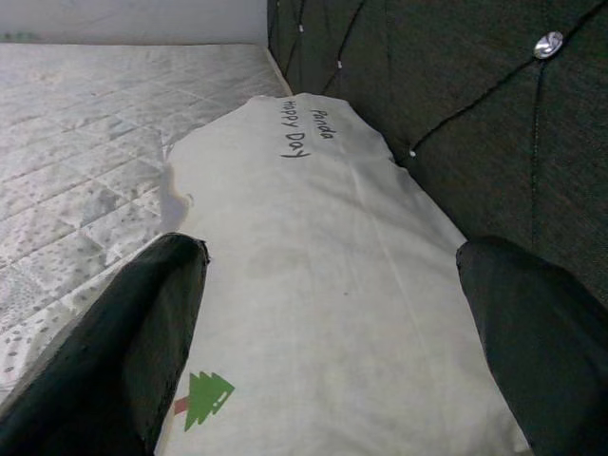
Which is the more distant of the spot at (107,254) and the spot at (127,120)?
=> The spot at (127,120)
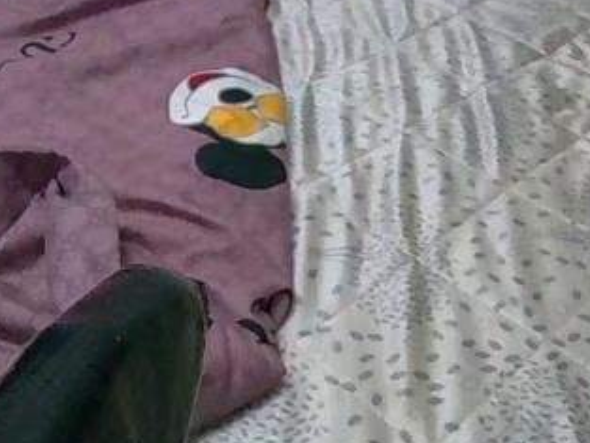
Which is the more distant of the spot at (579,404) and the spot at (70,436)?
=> The spot at (579,404)
